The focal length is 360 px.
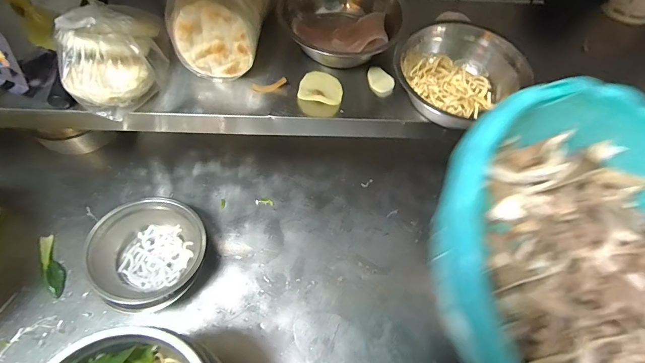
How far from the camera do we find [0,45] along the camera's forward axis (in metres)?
0.466

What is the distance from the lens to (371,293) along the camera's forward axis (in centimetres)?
68.4

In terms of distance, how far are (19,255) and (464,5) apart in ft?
3.318

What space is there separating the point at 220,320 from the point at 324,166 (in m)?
0.383

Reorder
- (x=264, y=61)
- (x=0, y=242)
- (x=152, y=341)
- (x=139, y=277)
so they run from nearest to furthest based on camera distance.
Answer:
(x=152, y=341) → (x=264, y=61) → (x=139, y=277) → (x=0, y=242)

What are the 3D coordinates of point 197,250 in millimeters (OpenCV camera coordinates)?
(-227, 125, 653)

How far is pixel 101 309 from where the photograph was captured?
64.9cm

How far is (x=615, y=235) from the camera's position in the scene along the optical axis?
1.127 ft

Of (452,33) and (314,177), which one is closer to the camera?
(452,33)

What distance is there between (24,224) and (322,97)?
0.678 meters

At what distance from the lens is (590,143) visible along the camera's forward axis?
0.359 meters

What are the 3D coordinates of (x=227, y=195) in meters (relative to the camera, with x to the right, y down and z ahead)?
(-0.205, 0.031, 0.771)

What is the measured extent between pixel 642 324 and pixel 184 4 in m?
0.615

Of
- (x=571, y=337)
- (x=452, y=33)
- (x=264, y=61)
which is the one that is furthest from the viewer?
(x=264, y=61)

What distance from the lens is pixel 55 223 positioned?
741 mm

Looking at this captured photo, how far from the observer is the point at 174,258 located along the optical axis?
66.8cm

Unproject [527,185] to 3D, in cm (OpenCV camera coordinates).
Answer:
(20.0, 0.4, 35.0)

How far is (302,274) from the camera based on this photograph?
69.6 centimetres

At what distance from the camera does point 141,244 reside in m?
0.676

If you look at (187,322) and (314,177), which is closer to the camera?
(187,322)

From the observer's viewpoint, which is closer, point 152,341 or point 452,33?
point 152,341

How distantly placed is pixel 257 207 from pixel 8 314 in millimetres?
476

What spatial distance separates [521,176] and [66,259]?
79.4cm
